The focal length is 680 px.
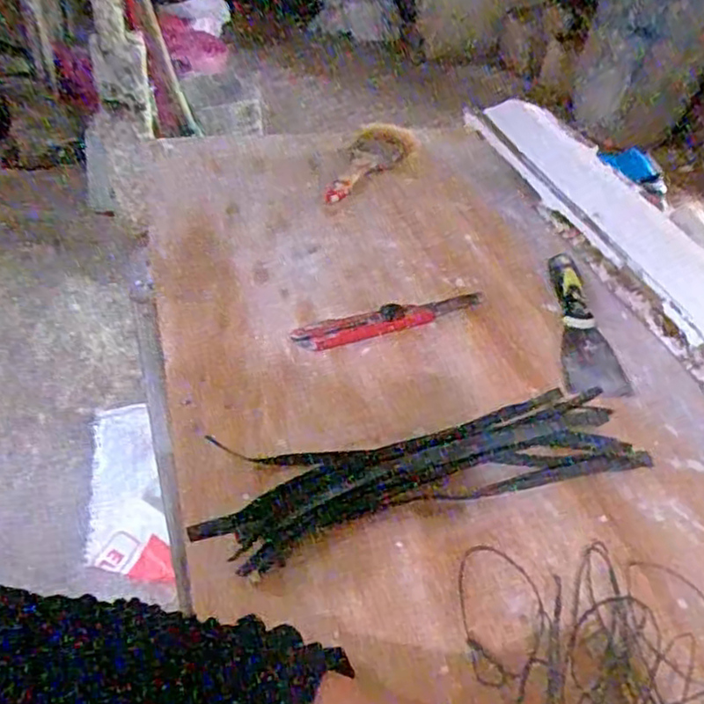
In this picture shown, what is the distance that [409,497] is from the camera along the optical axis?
0.488 m

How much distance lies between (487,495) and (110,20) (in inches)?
72.23

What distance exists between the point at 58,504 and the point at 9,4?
1.815 metres

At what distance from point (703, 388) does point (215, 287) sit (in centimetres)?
46.4

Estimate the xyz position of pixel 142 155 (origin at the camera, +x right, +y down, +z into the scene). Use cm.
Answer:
(-59.8, -56.1, 194.0)

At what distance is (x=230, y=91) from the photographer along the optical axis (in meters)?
2.517

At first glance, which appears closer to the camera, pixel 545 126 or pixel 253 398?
pixel 253 398

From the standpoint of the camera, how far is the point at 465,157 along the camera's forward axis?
0.903 metres

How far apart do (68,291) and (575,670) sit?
1.838 meters

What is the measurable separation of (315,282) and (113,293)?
136.5cm

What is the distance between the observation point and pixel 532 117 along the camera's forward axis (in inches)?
37.07

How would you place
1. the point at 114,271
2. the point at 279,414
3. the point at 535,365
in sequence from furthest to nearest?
1. the point at 114,271
2. the point at 535,365
3. the point at 279,414

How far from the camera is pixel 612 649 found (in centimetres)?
42.0

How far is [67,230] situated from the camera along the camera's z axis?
2.149 m

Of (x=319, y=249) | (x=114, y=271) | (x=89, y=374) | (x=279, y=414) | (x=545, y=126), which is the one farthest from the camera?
(x=114, y=271)

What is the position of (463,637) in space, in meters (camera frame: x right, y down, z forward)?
(0.069, 0.177, 0.423)

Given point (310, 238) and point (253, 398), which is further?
point (310, 238)

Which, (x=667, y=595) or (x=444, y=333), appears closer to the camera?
(x=667, y=595)

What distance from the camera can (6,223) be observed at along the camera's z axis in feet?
7.204

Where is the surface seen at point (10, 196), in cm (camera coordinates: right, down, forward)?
(-112.0, -50.9, 222.9)

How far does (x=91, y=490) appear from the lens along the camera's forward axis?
4.594 feet

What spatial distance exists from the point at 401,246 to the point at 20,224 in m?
1.848

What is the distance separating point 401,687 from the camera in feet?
1.298
